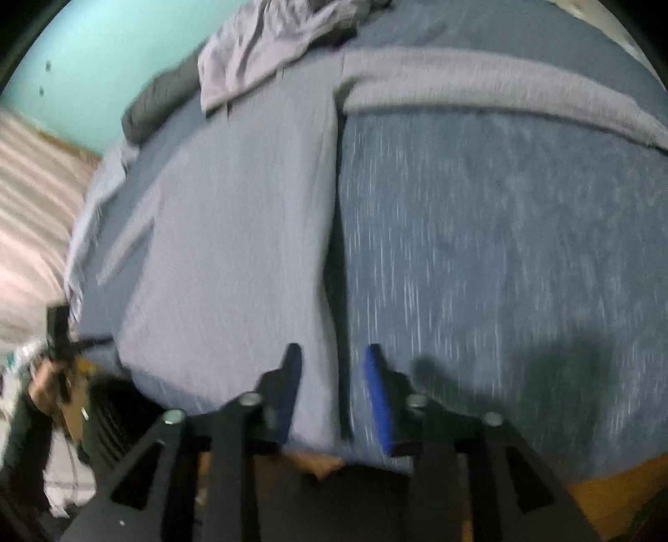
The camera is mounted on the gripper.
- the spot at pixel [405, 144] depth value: 0.219 metres
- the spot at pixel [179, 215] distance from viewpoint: 0.392 metres
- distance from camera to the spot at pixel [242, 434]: 0.062 metres
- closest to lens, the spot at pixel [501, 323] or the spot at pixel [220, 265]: the spot at pixel [501, 323]
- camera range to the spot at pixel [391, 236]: 0.190 metres
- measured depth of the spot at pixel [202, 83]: 0.459 metres
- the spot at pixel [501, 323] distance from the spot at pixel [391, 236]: 0.102 metres
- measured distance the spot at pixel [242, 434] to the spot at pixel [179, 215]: 0.446 metres
